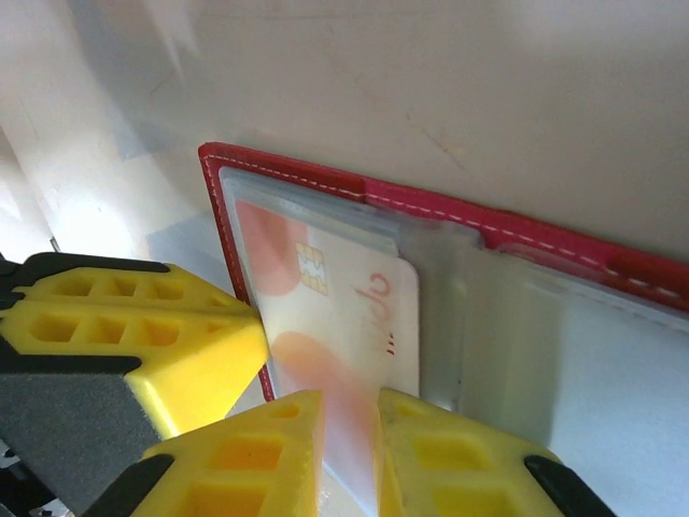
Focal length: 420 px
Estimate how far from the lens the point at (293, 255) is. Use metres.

0.095 metres.

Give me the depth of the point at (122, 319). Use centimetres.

11.0 centimetres.

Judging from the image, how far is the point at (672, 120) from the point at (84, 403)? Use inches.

4.6 inches.

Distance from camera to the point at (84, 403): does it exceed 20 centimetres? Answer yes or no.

No.

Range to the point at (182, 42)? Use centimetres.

10.9 centimetres.

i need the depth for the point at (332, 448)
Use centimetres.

12.4 centimetres.

